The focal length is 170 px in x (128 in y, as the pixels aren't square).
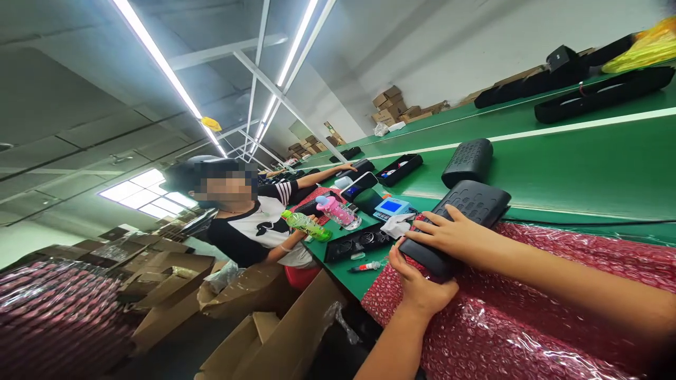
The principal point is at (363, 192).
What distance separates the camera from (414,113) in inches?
137.26

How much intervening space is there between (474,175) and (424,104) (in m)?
4.525

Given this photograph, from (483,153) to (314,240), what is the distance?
2.340 ft

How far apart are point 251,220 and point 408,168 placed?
0.742 metres

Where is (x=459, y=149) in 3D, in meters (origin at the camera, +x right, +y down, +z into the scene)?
(0.308, -0.181, 0.533)

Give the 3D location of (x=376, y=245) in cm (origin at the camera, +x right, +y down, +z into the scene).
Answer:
(3.6, 20.1, 47.0)

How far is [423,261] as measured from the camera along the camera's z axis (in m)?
0.265

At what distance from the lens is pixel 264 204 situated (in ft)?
2.690

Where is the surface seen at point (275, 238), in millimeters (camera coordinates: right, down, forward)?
(-399, 277, 758)

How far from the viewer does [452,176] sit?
0.470 m

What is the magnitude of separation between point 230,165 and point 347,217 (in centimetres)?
55.4

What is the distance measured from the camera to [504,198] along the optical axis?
0.294 m

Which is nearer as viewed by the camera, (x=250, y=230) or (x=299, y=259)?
(x=250, y=230)

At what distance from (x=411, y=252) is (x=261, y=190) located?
3.167 feet

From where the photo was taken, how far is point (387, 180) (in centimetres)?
72.1

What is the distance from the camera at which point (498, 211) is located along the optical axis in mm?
290

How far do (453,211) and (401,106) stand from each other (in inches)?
164.58

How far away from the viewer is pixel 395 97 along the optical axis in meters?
3.330

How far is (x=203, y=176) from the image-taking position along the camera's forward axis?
1.934ft
